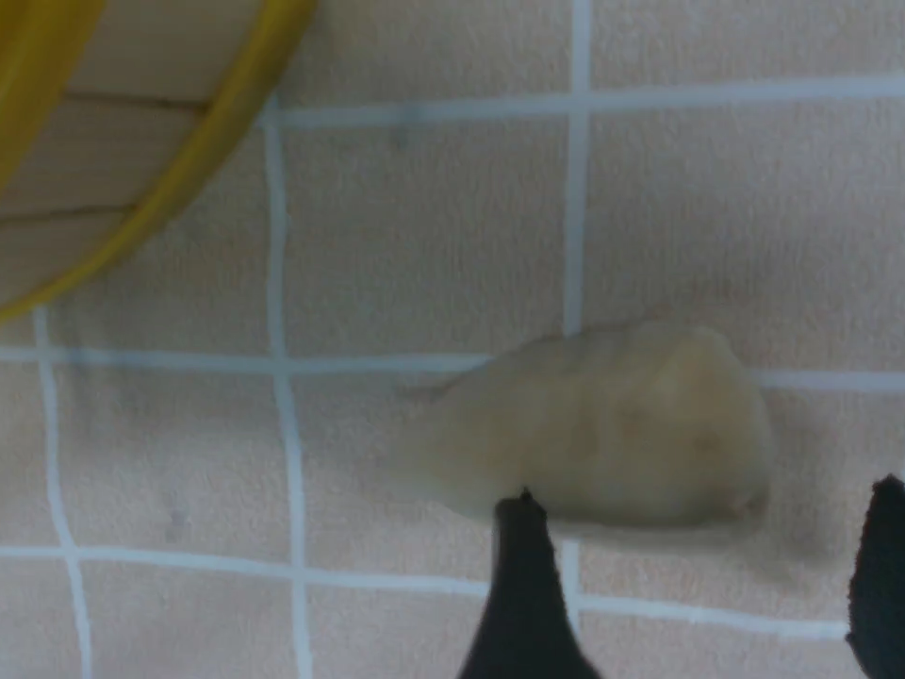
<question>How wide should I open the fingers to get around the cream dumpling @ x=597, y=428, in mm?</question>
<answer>Around 30 millimetres</answer>
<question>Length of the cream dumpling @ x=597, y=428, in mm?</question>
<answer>Around 56 millimetres</answer>
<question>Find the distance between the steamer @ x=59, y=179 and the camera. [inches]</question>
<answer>Around 4.2 inches</answer>
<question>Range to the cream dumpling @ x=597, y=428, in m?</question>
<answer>Around 0.132 metres</answer>
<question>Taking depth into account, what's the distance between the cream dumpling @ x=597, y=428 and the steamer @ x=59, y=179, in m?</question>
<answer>Around 0.084 metres</answer>
